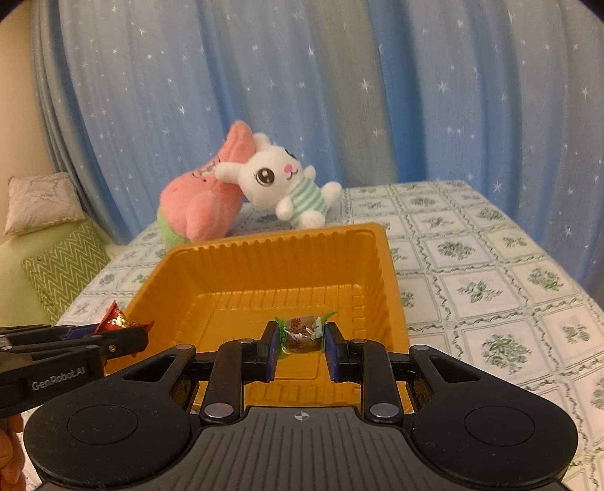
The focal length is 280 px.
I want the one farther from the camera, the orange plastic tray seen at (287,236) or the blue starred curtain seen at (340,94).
The blue starred curtain is farther.
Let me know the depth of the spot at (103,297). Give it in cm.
I'd say 40.4 cm.
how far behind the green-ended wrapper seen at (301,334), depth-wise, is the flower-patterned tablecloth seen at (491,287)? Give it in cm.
Roughly 13.6 cm.
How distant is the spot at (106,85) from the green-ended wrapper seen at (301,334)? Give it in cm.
It's about 121.1 cm.
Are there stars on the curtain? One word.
Yes
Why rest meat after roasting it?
To keep it juicy
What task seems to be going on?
The gripper seems to be moving a wrapped candy into or out of a tray.
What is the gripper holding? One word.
Candy
